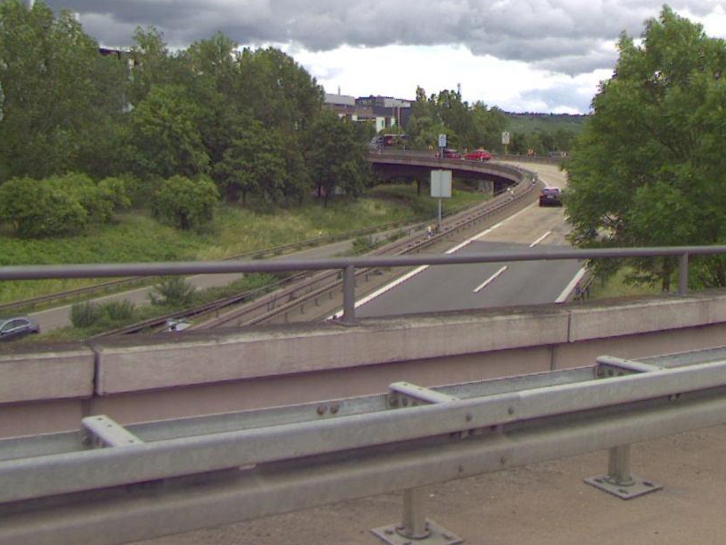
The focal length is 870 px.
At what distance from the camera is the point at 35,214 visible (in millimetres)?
66570

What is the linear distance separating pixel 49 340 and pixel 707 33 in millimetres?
27936

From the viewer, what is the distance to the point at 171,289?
152 feet

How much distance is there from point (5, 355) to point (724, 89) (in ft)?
92.2

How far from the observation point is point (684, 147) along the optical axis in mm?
21064

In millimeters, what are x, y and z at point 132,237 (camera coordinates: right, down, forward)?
(-18903, -2805, 70188)

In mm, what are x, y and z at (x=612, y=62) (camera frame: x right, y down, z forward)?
(5932, -4838, 20782)

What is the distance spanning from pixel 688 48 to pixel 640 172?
4373mm

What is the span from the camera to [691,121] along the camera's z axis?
18594mm

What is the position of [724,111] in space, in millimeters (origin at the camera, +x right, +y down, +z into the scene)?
(7088, -3068, 17328)

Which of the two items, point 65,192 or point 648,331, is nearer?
point 648,331

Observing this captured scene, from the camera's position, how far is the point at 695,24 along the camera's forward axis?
20430mm

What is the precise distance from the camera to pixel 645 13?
67.6ft

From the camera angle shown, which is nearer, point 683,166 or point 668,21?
point 683,166

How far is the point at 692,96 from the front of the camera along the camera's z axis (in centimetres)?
1843

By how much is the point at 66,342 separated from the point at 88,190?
36746mm

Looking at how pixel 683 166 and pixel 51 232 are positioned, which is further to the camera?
pixel 51 232

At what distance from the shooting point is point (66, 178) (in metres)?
75.8

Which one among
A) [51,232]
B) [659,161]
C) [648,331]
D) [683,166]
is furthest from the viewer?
[51,232]

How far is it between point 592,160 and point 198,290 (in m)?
30.5

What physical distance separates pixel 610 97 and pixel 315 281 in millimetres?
16882

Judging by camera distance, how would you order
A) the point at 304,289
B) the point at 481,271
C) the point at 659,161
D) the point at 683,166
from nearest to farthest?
the point at 683,166, the point at 659,161, the point at 304,289, the point at 481,271

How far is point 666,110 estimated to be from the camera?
19.4 meters
